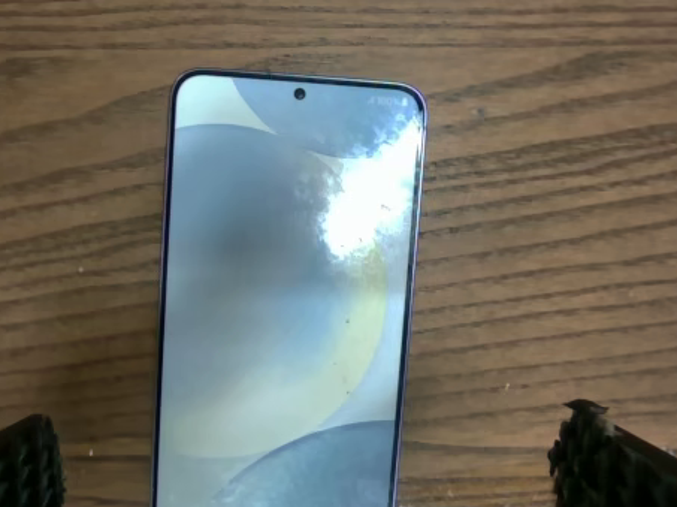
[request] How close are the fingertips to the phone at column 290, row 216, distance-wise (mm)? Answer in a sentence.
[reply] That's about 67 mm.
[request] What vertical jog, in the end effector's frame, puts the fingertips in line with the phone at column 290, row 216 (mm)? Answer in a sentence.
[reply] You'd move 24 mm up.
